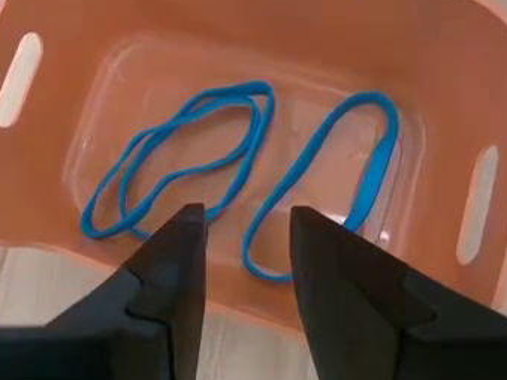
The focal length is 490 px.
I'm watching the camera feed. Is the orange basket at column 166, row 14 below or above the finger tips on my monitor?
above
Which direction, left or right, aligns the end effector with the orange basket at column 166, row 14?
left
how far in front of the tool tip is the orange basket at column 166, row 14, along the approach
9.4 cm
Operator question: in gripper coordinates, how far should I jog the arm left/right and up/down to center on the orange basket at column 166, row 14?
2.5 cm to the left / 3.8 cm up
